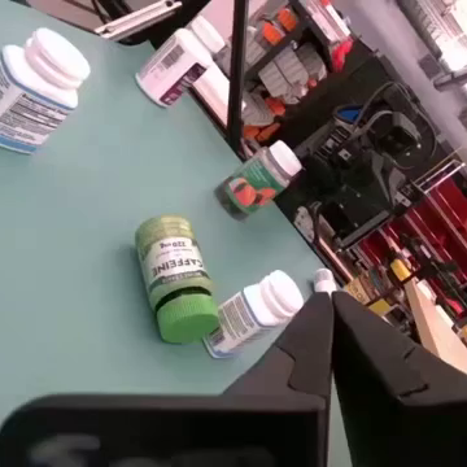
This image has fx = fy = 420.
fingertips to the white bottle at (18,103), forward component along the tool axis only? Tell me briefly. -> 19.6 cm ahead.
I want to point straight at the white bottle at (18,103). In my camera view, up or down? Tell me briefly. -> Shift up.
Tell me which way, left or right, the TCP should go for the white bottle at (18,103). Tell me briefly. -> My answer: left.
